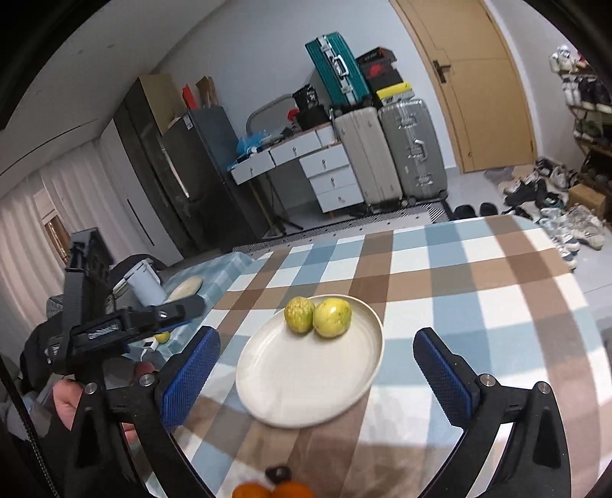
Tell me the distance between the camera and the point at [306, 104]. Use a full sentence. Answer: The distance between the lens and the point at [306, 104] is 1.63 m.
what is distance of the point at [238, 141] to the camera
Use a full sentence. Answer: The point at [238, 141] sits 2.46 m from the camera.
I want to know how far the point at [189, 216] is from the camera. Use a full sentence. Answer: The point at [189, 216] is at a depth of 2.68 m.
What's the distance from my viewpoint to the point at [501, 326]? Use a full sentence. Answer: The image puts the point at [501, 326] at a depth of 0.21 m.
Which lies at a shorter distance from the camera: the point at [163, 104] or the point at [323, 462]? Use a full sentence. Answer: The nearer to the camera, of the point at [163, 104] and the point at [323, 462], is the point at [323, 462].
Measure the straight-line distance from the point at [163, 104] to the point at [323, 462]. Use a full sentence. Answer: Between the point at [163, 104] and the point at [323, 462], the distance is 3.51 m.
